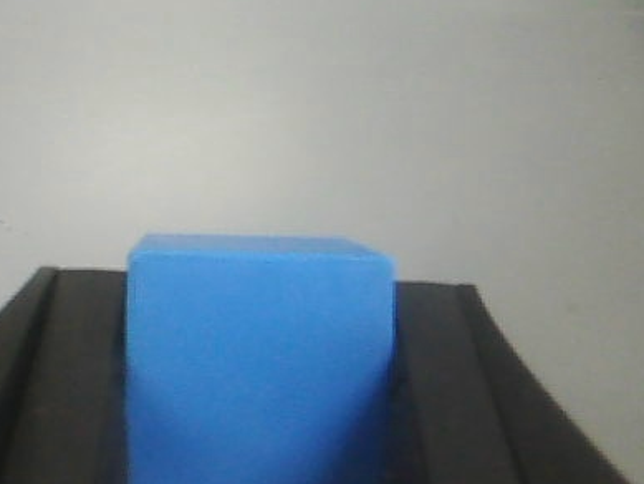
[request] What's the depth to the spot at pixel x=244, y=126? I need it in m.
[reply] 1.38 m
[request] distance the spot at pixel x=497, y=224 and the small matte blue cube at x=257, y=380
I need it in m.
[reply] 1.32 m
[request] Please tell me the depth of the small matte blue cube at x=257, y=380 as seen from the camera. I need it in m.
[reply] 0.11 m
